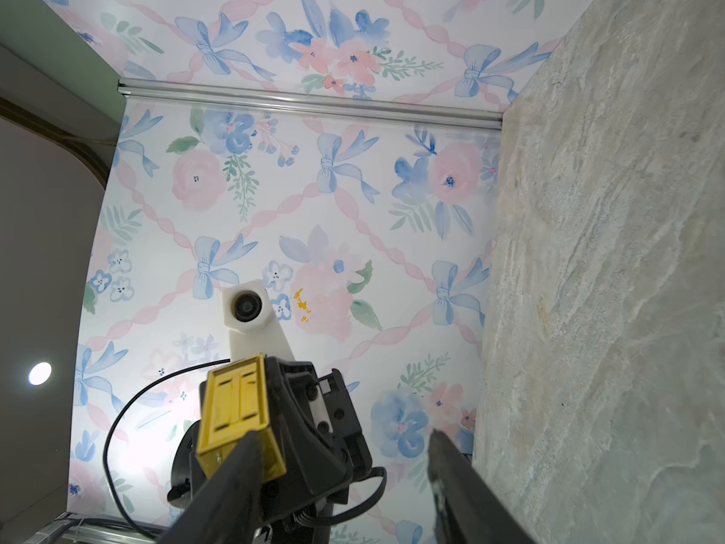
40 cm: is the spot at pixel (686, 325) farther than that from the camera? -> no
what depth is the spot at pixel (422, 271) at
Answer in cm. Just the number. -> 72.5
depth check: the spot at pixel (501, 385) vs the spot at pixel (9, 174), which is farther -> spot at pixel (9, 174)
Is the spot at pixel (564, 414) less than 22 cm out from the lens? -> no
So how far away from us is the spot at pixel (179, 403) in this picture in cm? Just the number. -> 69.2
